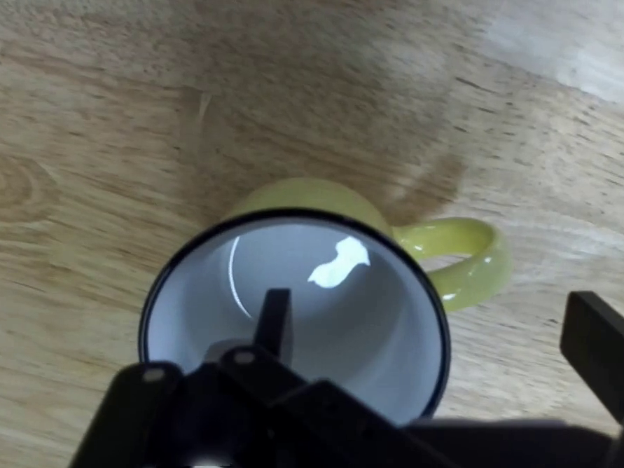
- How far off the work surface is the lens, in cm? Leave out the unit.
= 22.7
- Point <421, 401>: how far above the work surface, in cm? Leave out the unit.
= 8.4
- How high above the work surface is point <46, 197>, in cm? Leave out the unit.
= 0.0
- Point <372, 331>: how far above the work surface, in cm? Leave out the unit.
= 2.7
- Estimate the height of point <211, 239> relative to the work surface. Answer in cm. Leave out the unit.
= 8.9
